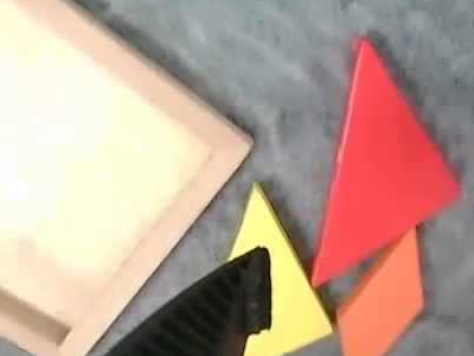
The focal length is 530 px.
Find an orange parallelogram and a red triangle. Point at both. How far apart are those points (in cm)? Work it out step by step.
Orange parallelogram: at (383, 303), depth ≈ 21.3 cm
Red triangle: at (378, 175), depth ≈ 19.6 cm
Gap in the image plane ≈ 5.1 cm
Depth gap = 21.3 − 19.6 = 1.7 cm
Total distance = √(gap in the image plane² + depth gap²) = √(5.1² + 1.7²) = 5.4 cm
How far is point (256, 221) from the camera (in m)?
0.20
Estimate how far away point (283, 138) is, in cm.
19.7
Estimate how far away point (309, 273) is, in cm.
21.4
